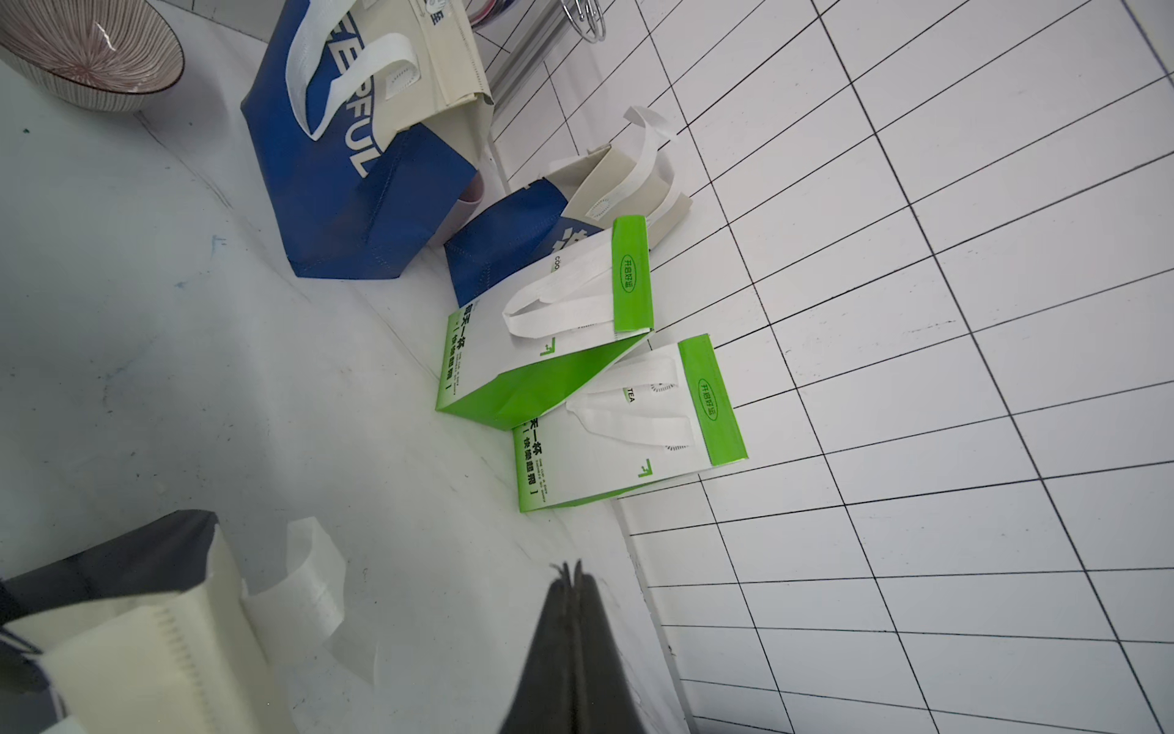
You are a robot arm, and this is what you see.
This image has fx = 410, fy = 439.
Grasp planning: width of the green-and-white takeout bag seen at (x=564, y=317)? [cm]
13.2
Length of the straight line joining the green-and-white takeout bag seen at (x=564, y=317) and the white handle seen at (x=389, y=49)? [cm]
21.9
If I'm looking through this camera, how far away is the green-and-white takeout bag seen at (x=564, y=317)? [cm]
35.4
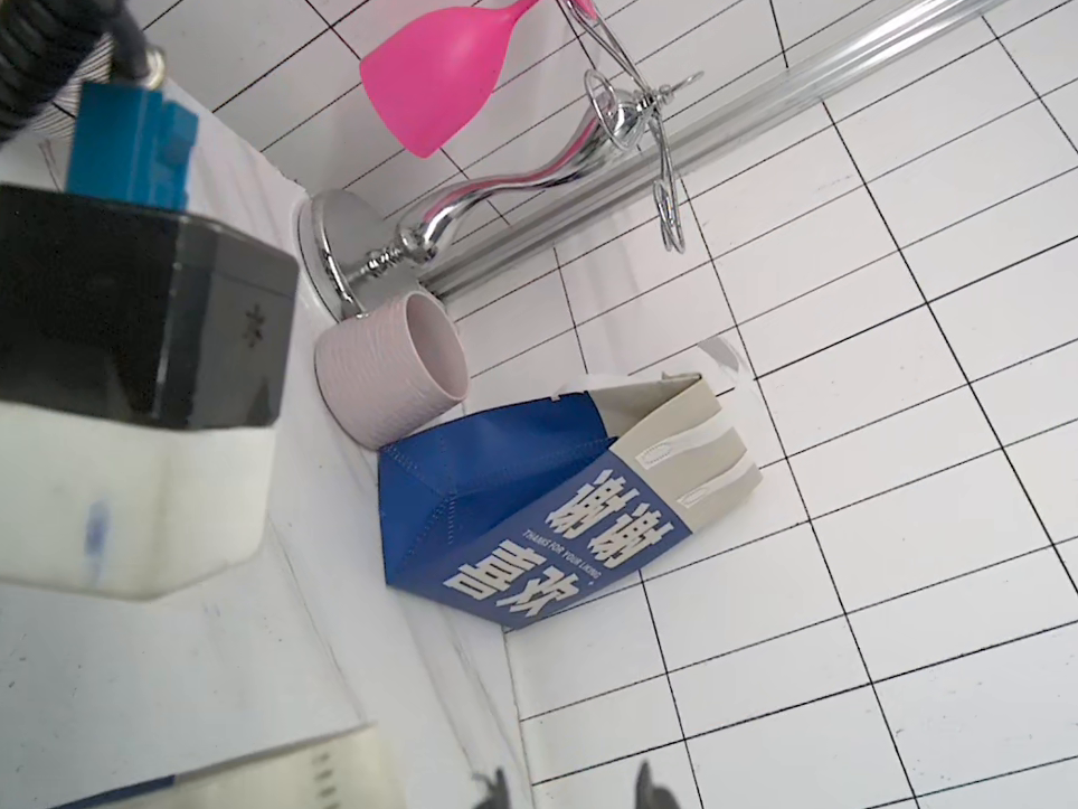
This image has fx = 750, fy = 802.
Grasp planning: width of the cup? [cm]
12.0
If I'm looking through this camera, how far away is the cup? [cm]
57.1
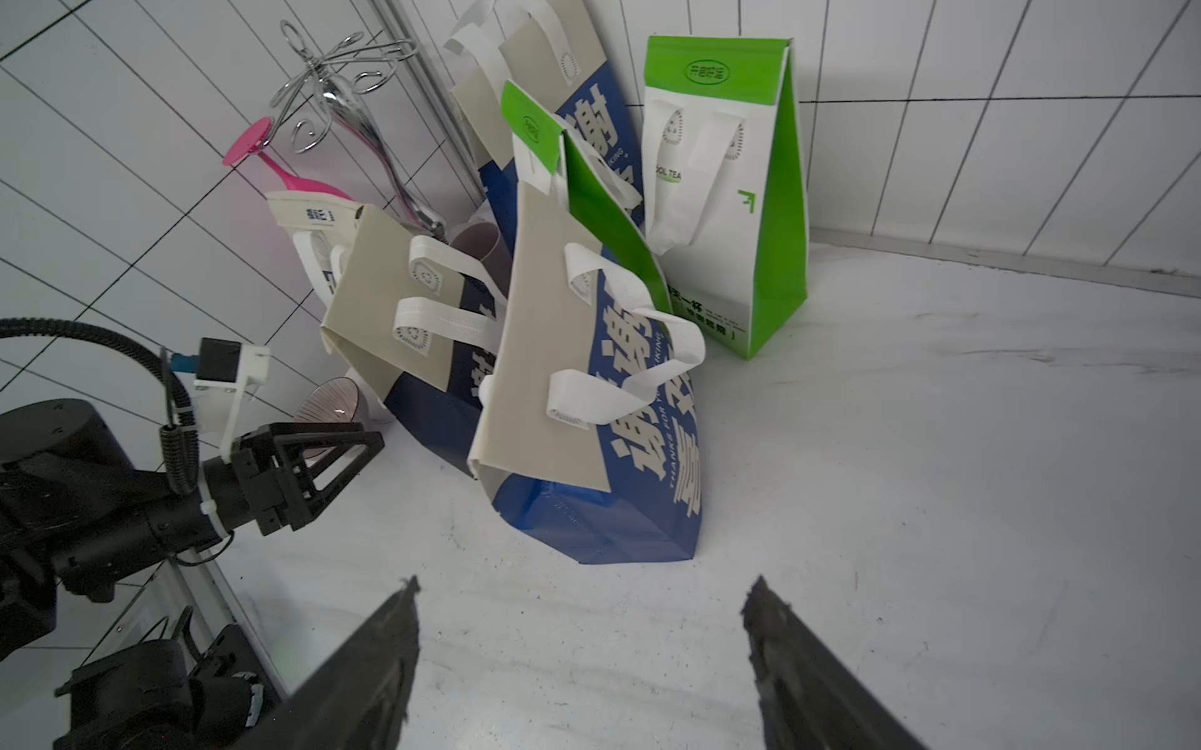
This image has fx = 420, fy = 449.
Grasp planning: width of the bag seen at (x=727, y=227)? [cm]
13.2
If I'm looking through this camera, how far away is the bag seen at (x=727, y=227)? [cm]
35.1
